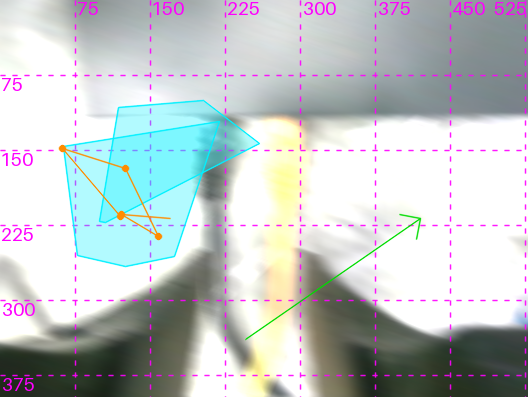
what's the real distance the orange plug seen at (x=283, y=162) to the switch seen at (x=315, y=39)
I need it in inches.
Roughly 1.7 inches
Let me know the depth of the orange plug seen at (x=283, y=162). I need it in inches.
Roughly 6.0 inches
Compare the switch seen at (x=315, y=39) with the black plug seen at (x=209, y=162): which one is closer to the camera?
The switch
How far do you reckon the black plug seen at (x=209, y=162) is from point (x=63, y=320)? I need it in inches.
Roughly 4.7 inches
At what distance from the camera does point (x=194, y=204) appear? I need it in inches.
Roughly 7.1 inches
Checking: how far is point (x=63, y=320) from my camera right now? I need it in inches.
Roughly 8.0 inches
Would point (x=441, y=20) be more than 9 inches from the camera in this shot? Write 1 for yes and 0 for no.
0
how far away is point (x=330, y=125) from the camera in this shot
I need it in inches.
Roughly 6.5 inches
